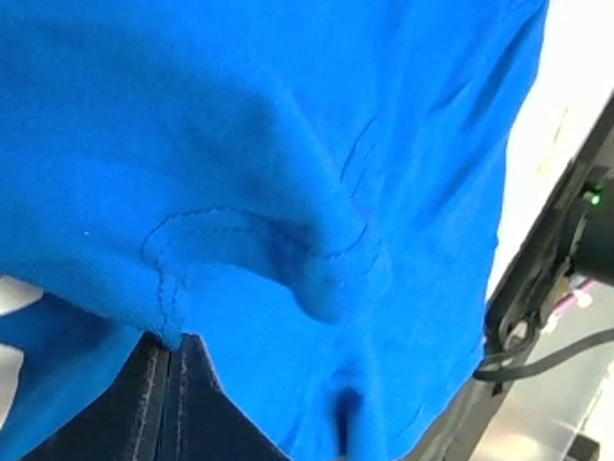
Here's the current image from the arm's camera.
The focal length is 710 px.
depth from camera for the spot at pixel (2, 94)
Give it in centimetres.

Around 10.5cm

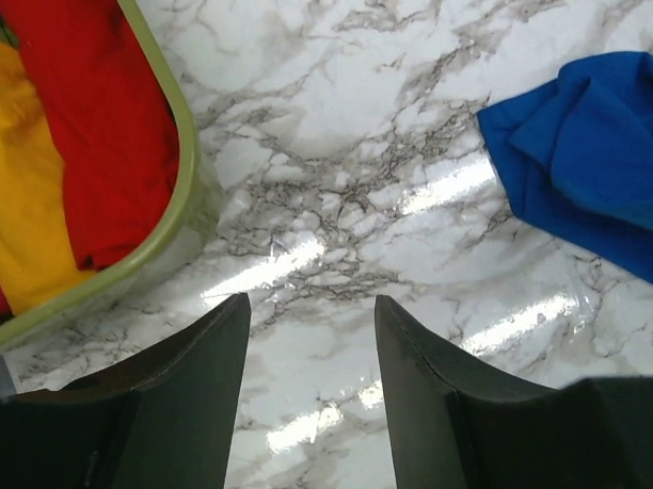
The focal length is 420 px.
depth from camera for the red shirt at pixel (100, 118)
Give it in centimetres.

Around 30.8cm

